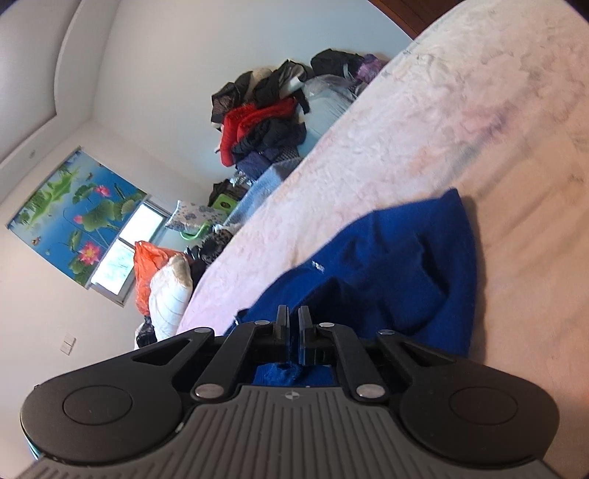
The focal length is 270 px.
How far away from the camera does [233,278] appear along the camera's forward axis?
0.62m

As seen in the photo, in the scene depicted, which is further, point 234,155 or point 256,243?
point 234,155

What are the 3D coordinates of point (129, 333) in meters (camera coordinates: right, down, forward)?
(-1.420, 0.766, 2.031)

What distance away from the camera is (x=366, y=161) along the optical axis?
354mm

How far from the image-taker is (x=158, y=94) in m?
2.26

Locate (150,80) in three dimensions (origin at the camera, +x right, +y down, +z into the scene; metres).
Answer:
(-1.431, -1.679, 2.143)

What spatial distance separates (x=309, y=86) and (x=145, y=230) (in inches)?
82.07

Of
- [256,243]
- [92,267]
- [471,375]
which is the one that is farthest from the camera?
[92,267]

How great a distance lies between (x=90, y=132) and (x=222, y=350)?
12.221 feet

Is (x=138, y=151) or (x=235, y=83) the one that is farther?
(x=138, y=151)

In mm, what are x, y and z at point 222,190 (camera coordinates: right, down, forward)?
(-749, -603, 2885)

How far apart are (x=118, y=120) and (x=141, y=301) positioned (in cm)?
256.7

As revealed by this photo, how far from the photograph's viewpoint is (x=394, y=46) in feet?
5.31

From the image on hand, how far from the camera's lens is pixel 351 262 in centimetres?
25.3

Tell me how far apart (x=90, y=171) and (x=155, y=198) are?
0.86m

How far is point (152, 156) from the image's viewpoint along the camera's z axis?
2.89 metres

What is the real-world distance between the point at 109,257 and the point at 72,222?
552mm

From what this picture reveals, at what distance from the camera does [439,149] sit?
22.5 cm

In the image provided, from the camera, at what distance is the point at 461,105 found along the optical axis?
21.5cm

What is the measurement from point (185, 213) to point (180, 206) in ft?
0.45

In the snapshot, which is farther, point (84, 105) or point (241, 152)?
point (84, 105)

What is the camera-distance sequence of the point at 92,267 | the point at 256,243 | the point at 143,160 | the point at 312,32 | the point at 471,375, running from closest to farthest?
the point at 471,375 < the point at 256,243 < the point at 312,32 < the point at 92,267 < the point at 143,160

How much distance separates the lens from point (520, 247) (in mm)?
116
